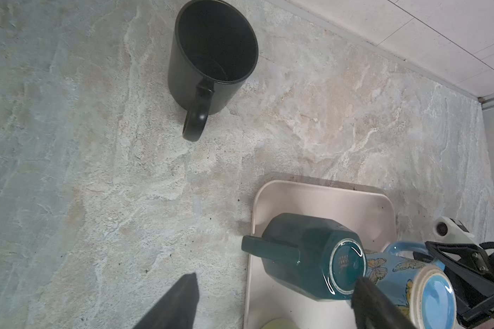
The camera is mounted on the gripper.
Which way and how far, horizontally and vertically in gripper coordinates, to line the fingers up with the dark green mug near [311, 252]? Right: 0.037 meters and down: 0.096 meters
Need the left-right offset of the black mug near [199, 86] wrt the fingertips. Left: 0.071 meters
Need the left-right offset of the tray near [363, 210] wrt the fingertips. Right: 0.152 meters
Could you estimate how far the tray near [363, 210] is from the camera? Roughly 0.399 meters
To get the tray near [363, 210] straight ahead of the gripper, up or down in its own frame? Down
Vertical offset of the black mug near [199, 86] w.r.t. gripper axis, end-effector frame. Up: 0.038 meters
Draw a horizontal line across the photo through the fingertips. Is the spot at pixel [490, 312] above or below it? Below
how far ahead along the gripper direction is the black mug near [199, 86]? Roughly 0.167 meters
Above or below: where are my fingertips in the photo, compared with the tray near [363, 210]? Below
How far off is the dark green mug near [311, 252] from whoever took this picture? Roughly 0.226 meters
